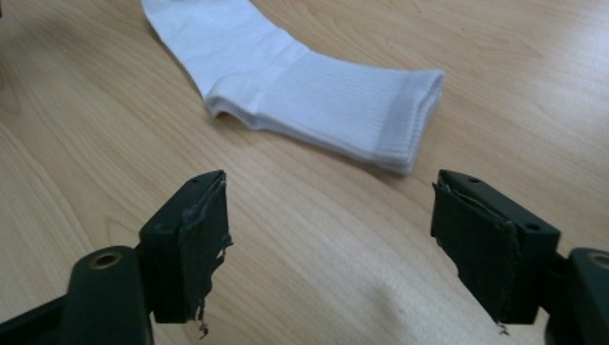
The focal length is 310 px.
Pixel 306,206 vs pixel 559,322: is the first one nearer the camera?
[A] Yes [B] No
B
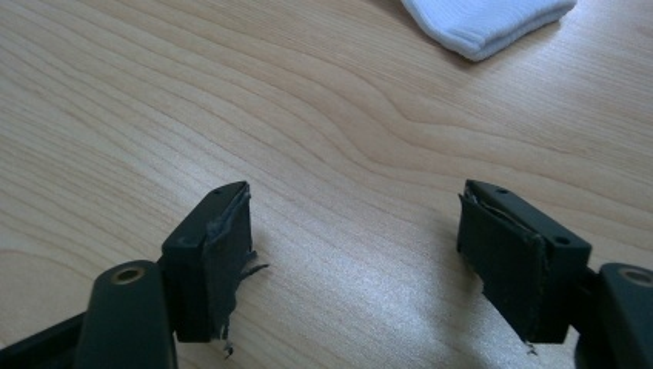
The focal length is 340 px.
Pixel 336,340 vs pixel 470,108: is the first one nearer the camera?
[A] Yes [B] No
A
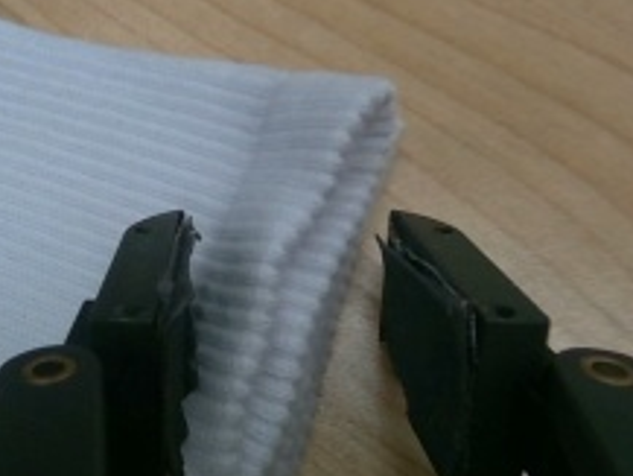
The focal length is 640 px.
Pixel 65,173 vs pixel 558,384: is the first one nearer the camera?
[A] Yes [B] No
B
